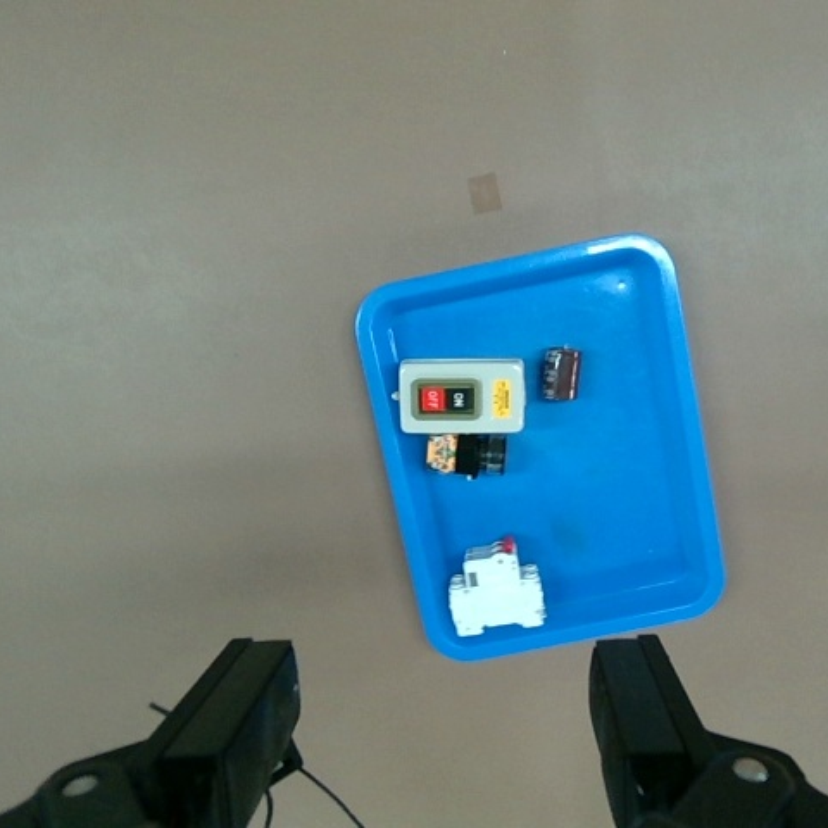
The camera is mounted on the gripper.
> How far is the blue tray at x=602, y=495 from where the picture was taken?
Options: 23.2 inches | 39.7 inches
23.2 inches
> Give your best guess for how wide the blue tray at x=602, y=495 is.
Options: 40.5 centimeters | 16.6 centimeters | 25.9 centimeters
25.9 centimeters
